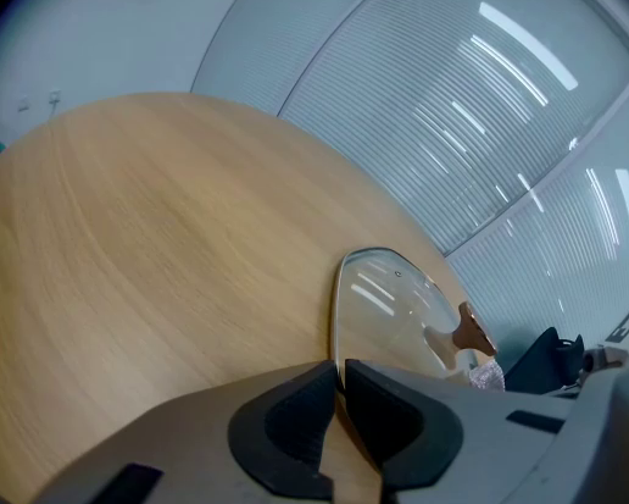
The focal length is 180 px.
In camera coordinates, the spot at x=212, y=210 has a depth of 6 inches.
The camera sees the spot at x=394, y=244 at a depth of 13 inches.
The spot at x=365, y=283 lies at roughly 7 inches from the camera.
